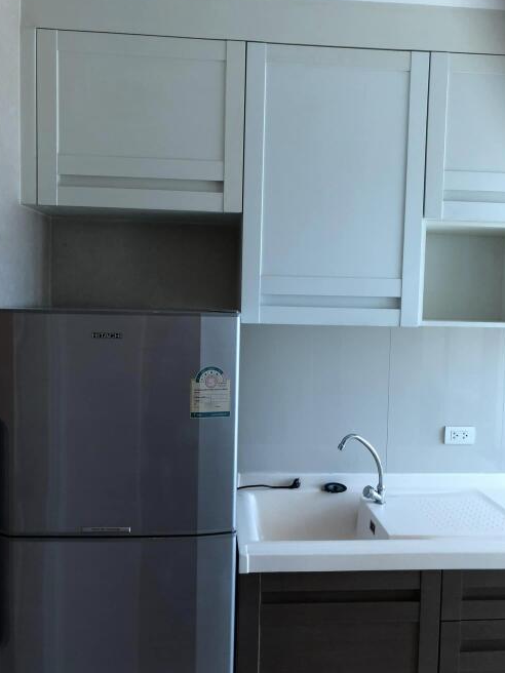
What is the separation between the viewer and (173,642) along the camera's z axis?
1415 millimetres

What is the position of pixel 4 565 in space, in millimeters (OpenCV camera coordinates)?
(-615, 569, 1382)

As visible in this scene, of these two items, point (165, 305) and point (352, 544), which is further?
point (165, 305)

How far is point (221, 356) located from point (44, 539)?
0.63 m

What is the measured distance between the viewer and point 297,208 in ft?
5.47

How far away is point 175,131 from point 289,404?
102 centimetres

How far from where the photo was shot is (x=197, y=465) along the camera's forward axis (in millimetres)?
1395

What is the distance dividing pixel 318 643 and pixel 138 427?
2.57ft

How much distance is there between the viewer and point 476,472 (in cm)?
212

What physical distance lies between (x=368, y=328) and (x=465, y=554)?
0.85 m

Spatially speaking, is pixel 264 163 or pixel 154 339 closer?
pixel 154 339

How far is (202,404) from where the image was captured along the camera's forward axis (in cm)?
139

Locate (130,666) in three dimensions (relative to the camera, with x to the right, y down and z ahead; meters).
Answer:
(-0.31, 0.83, 1.40)

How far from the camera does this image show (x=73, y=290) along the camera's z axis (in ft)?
6.51

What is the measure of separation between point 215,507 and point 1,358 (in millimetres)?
643

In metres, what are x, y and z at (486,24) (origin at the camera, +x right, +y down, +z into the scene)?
(0.71, -0.94, 1.67)

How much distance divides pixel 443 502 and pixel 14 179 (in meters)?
1.74

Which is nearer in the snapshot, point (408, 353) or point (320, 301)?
point (320, 301)

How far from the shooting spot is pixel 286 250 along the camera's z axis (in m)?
1.68

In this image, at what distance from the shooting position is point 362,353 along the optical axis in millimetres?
2056

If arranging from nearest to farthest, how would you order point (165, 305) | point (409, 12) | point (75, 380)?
point (75, 380), point (409, 12), point (165, 305)

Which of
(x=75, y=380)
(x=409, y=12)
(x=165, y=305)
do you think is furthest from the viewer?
(x=165, y=305)

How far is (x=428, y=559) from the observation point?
150 cm
